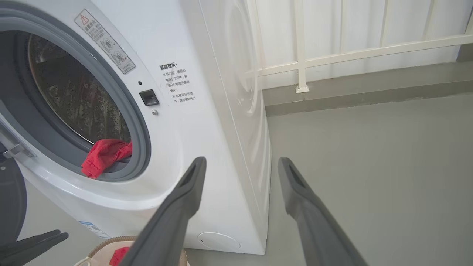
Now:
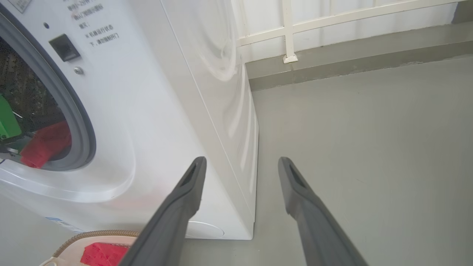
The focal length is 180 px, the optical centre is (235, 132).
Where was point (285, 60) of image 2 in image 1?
[297, 90]
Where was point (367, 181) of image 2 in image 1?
[371, 208]
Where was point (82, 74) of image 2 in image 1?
[157, 114]
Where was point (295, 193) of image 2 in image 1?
on the gripper
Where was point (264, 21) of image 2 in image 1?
[279, 56]
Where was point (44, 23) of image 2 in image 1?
[139, 81]
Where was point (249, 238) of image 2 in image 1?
[263, 252]
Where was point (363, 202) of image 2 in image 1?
[367, 227]
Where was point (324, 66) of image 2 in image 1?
[334, 98]
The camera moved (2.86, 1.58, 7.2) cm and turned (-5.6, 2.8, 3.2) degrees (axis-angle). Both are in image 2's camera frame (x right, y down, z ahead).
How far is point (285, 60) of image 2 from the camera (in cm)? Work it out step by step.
In image 1: (297, 90)
Lens distortion: small
With the camera's turn undone = (297, 90) rotated by (5.6, -2.8, -3.2) degrees = (286, 69)
Shift in y = 69 - 60 = 9 px, too small to triangulate
Depth ~ 86.6 cm
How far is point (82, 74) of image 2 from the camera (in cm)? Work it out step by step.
In image 1: (157, 114)
Lens distortion: too large to triangulate
Depth ~ 17.8 cm
